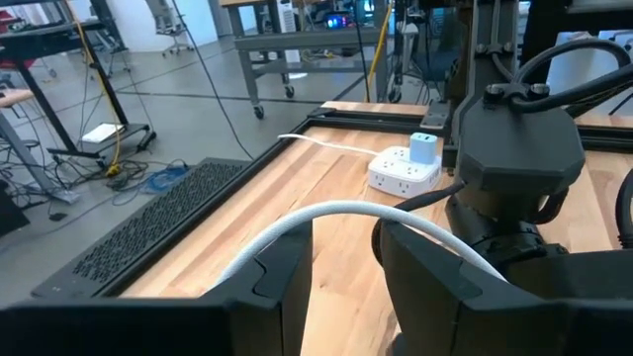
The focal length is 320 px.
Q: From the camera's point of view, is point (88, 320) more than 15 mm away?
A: yes
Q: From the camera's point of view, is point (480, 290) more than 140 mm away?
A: no
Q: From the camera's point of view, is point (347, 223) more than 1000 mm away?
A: no
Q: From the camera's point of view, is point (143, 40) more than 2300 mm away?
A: yes
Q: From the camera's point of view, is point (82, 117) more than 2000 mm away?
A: yes
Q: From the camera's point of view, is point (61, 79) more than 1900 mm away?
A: yes
